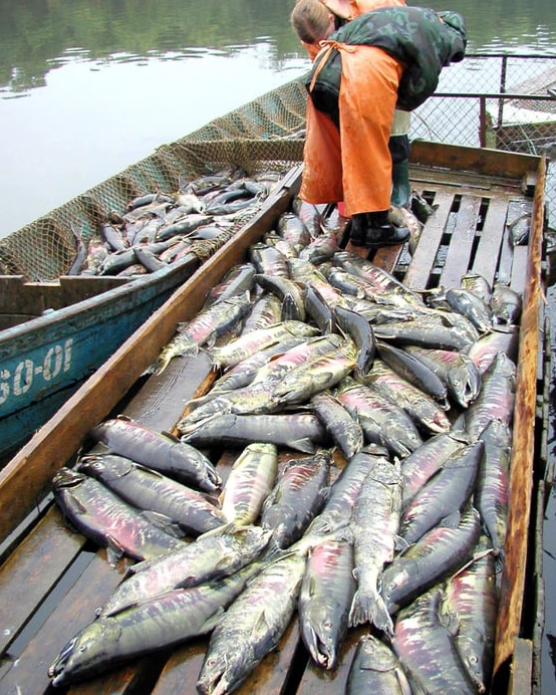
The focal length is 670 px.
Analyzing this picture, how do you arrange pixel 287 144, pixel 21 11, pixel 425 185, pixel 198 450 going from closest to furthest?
1. pixel 198 450
2. pixel 425 185
3. pixel 287 144
4. pixel 21 11

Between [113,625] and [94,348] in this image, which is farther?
[94,348]

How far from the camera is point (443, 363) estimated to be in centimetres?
424

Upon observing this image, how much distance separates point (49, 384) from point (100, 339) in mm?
619

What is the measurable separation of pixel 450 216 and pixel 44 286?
4.22m

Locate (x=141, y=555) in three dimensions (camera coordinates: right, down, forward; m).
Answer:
(-0.63, 0.96, 3.08)

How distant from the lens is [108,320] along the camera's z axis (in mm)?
5861

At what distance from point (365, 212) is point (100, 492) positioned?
356cm

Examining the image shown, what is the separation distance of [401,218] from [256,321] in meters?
2.31

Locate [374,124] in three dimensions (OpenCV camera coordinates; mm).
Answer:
(789, -1817, 5454)

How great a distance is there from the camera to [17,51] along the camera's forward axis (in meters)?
26.9

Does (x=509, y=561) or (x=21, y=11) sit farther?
(x=21, y=11)

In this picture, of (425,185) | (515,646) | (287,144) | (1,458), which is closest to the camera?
(515,646)

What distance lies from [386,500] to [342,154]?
339 centimetres

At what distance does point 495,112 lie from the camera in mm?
12171

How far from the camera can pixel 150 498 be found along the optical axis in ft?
10.9

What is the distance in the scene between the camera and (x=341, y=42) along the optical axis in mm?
5559

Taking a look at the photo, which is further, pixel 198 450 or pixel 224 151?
pixel 224 151

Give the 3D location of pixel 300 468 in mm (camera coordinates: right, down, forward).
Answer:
(117, 625, 3448)

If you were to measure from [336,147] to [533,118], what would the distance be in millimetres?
6496

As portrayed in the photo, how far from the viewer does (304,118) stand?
515 inches

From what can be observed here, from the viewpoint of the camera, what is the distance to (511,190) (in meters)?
7.42

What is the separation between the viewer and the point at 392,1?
623 cm
